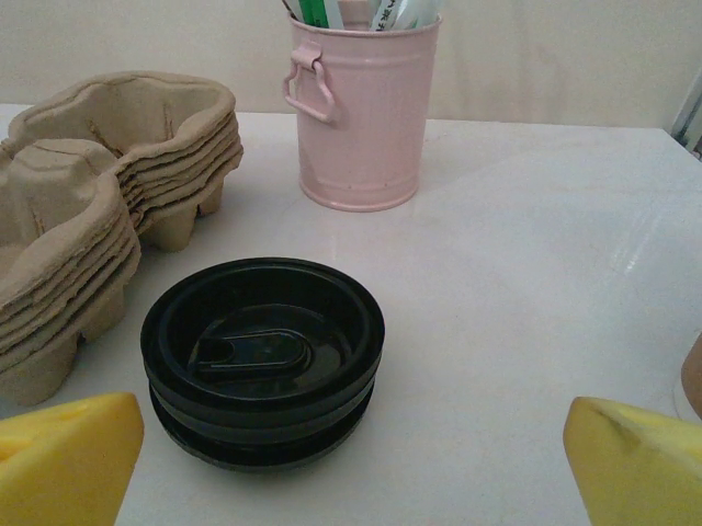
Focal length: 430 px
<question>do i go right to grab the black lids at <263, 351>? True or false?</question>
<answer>False</answer>
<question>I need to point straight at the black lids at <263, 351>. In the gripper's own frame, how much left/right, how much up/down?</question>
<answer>3.7 cm to the left / 3.8 cm down</answer>
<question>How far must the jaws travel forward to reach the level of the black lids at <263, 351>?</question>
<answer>7.1 cm</answer>
